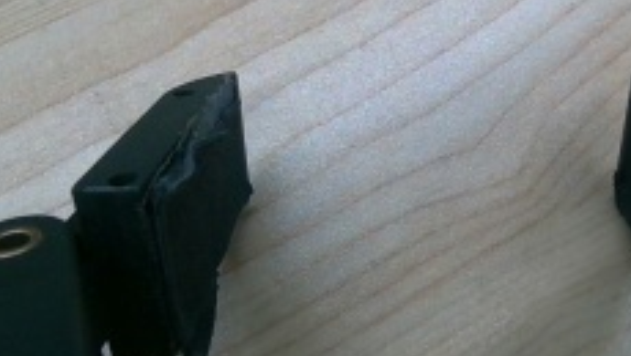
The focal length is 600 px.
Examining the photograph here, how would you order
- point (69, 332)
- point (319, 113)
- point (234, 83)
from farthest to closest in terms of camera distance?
point (319, 113)
point (234, 83)
point (69, 332)

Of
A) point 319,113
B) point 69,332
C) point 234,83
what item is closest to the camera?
point 69,332

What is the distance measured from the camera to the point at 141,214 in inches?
2.66

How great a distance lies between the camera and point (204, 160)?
0.080 metres

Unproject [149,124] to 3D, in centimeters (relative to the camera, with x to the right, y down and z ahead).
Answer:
(-2.1, -0.7, 8.1)

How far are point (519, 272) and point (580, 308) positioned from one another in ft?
0.037

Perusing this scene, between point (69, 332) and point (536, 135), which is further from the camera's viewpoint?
point (536, 135)

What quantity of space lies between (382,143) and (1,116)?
73mm

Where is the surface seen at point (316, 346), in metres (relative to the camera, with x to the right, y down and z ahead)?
(0.001, 0.027, 0.099)

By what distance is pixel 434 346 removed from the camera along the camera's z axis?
9.7cm

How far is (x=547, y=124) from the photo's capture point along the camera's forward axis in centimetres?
10.8

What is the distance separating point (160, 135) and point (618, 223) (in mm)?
77

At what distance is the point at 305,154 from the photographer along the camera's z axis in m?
0.111

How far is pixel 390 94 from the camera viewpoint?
11.4 centimetres

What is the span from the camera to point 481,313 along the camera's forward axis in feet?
0.320

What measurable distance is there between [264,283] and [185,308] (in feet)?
0.099

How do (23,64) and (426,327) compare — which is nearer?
(426,327)

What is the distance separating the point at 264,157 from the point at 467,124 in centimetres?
3.8

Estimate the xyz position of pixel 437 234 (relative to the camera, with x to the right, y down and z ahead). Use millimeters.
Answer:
(21, 10, 103)

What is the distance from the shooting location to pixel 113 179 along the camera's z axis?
0.230ft

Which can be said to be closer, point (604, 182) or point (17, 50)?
point (604, 182)

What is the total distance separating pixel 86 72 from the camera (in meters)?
0.123
